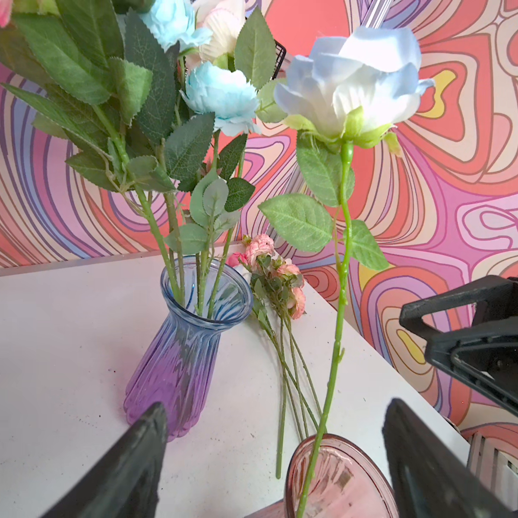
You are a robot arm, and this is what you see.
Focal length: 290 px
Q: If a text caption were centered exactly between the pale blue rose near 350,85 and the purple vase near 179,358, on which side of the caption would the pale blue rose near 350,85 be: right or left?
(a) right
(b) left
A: (a) right
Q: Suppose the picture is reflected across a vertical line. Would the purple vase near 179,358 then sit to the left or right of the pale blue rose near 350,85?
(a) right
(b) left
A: (a) right
